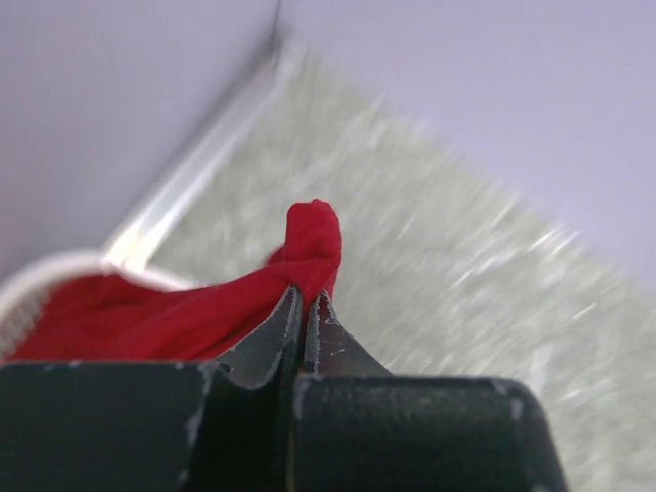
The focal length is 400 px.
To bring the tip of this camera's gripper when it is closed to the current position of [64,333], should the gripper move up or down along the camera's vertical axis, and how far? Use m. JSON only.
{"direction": "down", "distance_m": 0.049}

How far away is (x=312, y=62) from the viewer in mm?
521

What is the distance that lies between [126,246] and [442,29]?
40.3 cm

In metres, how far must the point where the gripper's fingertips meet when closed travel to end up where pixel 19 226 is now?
0.269

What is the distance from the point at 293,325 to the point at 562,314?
0.530m

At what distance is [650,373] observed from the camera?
0.536m

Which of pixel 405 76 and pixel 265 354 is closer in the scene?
pixel 265 354

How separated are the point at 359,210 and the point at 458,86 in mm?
188

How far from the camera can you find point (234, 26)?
42.5 centimetres

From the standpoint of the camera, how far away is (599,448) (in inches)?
19.21

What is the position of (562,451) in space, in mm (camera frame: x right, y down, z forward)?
(282, 243, 475)

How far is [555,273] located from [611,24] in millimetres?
304

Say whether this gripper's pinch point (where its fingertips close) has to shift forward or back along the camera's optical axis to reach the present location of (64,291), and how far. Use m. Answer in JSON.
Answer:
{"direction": "forward", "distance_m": 0.169}

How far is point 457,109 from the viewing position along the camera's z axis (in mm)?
502

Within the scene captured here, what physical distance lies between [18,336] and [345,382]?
37.0 cm

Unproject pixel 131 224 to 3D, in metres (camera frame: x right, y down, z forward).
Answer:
(-0.205, -0.025, 0.420)

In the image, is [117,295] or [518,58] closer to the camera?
[117,295]

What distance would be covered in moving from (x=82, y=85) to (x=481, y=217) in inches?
17.96

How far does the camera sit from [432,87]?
49.4cm

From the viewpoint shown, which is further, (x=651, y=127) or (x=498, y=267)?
(x=498, y=267)

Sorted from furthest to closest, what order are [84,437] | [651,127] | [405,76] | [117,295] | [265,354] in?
[405,76]
[651,127]
[117,295]
[265,354]
[84,437]

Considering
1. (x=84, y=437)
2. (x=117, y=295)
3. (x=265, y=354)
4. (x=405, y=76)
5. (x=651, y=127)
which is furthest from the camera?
(x=405, y=76)

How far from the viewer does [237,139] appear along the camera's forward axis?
1.534 ft

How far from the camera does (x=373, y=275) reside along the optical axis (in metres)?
0.469

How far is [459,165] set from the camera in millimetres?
540

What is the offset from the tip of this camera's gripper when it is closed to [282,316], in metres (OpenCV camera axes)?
(-0.006, 0.001, -0.038)

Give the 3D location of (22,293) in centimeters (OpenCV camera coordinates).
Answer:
(-22.8, 3.4, 29.6)
